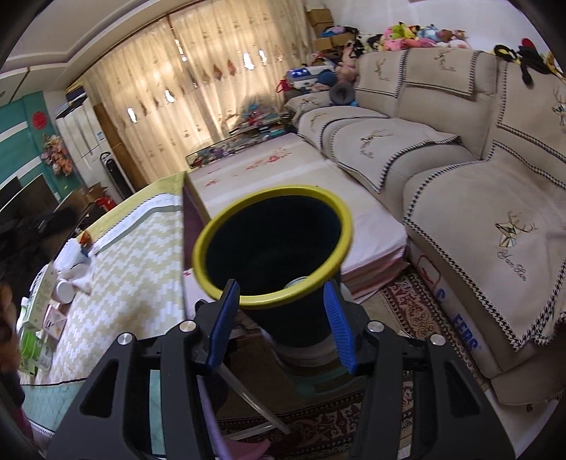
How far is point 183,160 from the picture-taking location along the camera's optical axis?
2548 millimetres

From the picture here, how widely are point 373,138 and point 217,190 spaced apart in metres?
1.192

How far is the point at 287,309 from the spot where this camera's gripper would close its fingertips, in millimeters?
134

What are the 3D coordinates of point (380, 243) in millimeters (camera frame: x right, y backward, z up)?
(388, -788, -49)

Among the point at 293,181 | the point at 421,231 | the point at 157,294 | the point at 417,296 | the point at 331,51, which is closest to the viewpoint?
the point at 157,294

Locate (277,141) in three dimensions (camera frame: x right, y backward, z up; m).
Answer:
(-0.034, -2.146, 0.947)

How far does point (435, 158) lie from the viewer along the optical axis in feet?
2.222

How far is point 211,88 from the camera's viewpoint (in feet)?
7.054

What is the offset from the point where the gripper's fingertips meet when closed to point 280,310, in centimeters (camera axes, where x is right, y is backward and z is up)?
(-0.2, -12.3, -5.9)

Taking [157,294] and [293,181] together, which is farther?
[293,181]

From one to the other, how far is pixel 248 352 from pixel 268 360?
93mm

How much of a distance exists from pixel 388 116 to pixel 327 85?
0.765 m

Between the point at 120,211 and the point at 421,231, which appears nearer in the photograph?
the point at 120,211

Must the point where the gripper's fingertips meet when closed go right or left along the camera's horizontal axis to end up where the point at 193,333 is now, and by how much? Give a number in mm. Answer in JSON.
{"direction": "left", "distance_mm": 34}

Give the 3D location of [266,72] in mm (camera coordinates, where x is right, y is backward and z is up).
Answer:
(-176, -2120, 1926)

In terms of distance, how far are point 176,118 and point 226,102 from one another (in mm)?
667

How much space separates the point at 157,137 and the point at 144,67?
990 millimetres

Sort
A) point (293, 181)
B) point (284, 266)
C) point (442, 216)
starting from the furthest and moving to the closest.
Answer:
point (293, 181)
point (442, 216)
point (284, 266)

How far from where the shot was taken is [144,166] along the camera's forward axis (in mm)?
2388

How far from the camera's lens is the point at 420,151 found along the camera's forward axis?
704 mm

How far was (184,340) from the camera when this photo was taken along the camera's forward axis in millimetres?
65

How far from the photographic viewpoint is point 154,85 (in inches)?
73.84

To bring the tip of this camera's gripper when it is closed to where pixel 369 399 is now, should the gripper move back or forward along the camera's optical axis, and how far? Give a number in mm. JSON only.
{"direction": "back", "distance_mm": 85}

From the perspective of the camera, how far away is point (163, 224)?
0.304 metres

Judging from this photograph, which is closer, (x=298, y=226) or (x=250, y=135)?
(x=298, y=226)

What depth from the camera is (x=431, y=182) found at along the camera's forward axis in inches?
22.58

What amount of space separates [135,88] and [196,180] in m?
1.611
